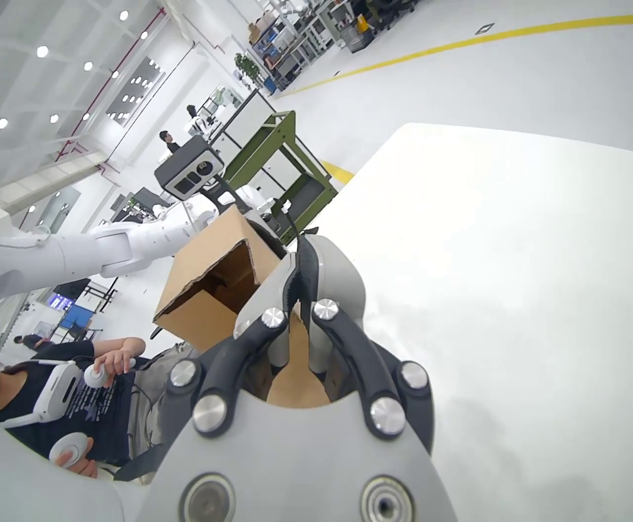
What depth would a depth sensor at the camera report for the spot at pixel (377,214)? In this image, the depth of the spot at pixel (377,214) is roughly 507 mm.
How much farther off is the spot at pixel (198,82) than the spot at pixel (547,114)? From the viewpoint, the spot at pixel (198,82) is farther than the spot at pixel (547,114) by approximately 3816 mm.
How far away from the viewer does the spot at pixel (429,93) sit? In this image, the depth of the spot at pixel (429,93) is roughly 1662 mm.
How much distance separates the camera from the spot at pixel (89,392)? The distance between the lens and the spot at pixel (89,392) is 593 mm.
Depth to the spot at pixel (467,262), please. The camera's distance to the spot at pixel (467,262) comes out to 323 mm.
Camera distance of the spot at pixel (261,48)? The z-distance from the camera to the spot at pixel (261,48) is 4328 mm.
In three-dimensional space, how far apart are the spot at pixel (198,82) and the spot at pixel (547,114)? The spot at pixel (198,82) and the spot at pixel (547,114) sit about 5803 mm from each other.
